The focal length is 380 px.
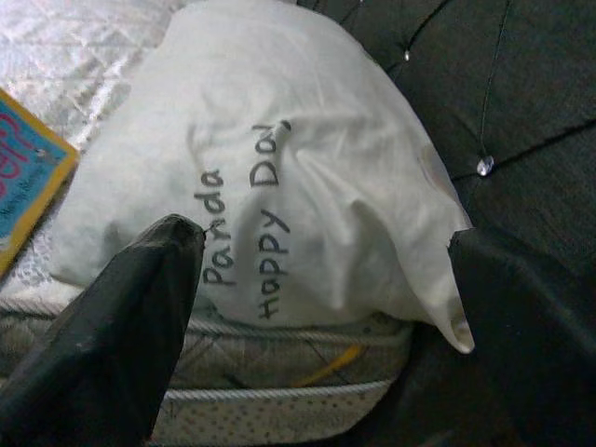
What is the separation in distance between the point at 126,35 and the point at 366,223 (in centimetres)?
65.8

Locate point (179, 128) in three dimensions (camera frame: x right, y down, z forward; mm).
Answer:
(-90, -70, 286)

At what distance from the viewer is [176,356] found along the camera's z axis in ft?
0.27

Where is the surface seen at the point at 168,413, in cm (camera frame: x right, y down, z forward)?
(-12.4, 18.3, 35.8)

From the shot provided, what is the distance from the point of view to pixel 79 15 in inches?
27.38

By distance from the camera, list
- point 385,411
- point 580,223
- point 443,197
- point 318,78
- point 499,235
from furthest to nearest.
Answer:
point 385,411, point 318,78, point 443,197, point 580,223, point 499,235

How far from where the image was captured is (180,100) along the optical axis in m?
0.31

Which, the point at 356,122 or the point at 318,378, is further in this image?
the point at 318,378

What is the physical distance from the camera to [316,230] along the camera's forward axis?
0.27m

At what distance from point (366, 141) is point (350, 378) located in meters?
0.23

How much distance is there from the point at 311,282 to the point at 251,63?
0.21 metres

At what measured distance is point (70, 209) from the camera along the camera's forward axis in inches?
10.90

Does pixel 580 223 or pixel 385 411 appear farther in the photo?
pixel 385 411

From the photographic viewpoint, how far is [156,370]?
2.79 inches

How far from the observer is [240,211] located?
0.863 feet

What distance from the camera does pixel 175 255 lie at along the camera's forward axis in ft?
0.26

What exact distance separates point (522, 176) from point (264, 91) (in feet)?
0.73

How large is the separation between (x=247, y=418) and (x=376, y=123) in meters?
0.32

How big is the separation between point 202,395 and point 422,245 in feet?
0.75

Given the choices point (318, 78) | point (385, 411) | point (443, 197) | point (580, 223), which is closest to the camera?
point (580, 223)

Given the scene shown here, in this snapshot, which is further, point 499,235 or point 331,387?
point 331,387

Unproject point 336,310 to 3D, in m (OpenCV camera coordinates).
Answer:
(0.031, 0.074, 0.308)

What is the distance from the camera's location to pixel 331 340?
1.112ft
